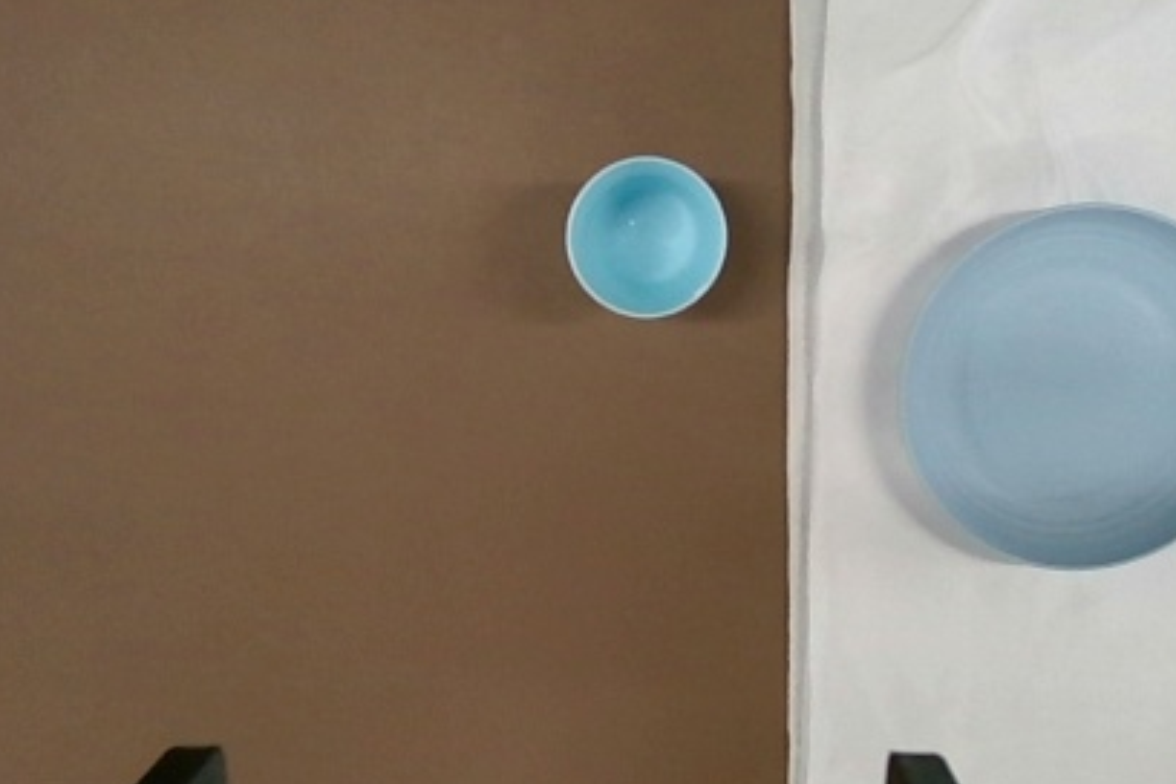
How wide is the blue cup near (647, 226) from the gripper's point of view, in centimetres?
Probably around 8.2 centimetres.

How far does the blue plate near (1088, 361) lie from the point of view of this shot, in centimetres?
61.1 centimetres, roughly.

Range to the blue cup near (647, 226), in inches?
About 23.7 inches from the camera.

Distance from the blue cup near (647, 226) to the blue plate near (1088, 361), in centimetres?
25.3 centimetres or so.

